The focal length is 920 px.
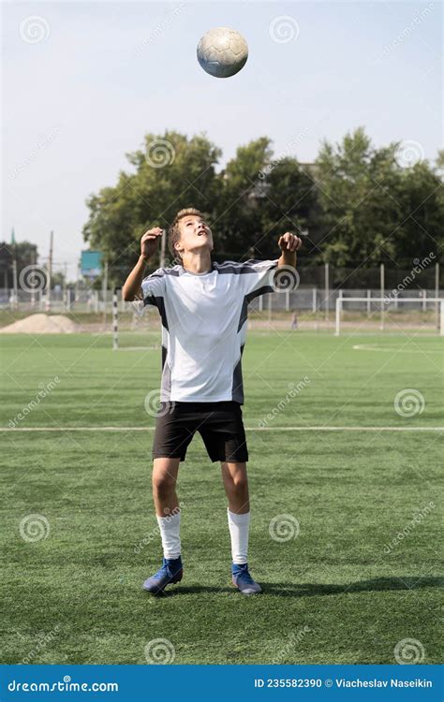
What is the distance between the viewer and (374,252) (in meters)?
66.9

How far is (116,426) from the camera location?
11508 mm

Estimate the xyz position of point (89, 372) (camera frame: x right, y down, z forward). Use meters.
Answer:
(-3.01, 0.48, 20.88)

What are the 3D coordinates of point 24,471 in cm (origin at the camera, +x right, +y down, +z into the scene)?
(-180, 110, 837)

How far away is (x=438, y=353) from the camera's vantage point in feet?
97.7

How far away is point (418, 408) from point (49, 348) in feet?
71.6

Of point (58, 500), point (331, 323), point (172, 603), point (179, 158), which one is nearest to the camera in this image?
point (172, 603)

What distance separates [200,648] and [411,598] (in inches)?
51.6

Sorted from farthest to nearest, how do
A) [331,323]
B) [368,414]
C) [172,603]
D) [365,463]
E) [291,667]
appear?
[331,323]
[368,414]
[365,463]
[172,603]
[291,667]

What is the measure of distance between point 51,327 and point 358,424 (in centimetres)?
4130

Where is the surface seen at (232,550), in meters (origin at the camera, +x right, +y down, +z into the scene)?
(0.06, 1.07, 4.92)

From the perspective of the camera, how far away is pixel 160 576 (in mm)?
4855

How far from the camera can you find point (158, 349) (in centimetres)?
3275

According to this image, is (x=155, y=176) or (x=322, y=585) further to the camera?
(x=155, y=176)

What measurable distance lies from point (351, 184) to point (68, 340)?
3745 cm

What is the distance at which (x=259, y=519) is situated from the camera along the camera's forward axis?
6.54 meters

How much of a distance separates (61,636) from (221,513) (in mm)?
2589

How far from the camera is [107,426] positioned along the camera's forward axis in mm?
11516

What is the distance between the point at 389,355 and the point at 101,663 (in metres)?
25.6

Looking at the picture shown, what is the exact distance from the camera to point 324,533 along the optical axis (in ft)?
20.0

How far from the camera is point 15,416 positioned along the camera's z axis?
12719 mm

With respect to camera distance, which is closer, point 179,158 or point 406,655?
point 406,655

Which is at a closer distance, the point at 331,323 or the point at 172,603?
the point at 172,603
